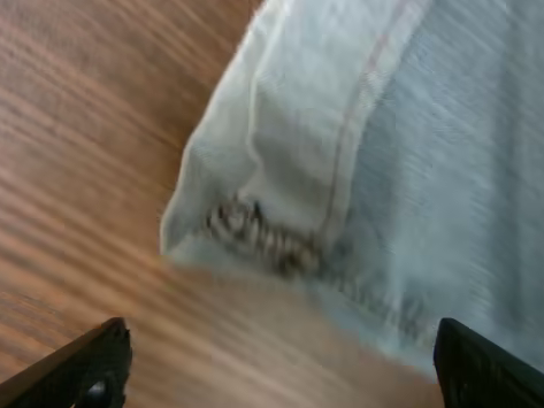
Measured from the camera, the point at (x=261, y=262) sits behind the point at (x=0, y=46) by 3.4 centimeters.
Weighing the point at (x=355, y=105) against the point at (x=153, y=386) for camera distance, the nearer is the point at (x=355, y=105).
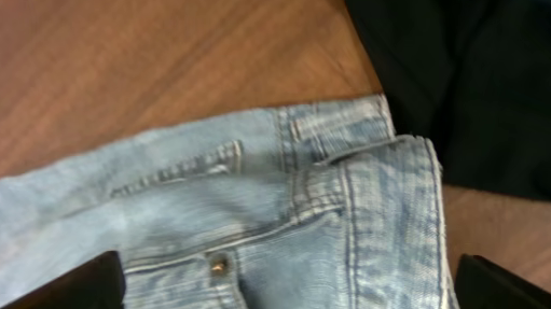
Measured from the camera, the point at (x=33, y=102) sits behind the point at (x=349, y=210) by 16.2 centimeters.
Weighing the point at (x=32, y=185) against the point at (x=297, y=214) for camera distance, the nearer is the point at (x=297, y=214).
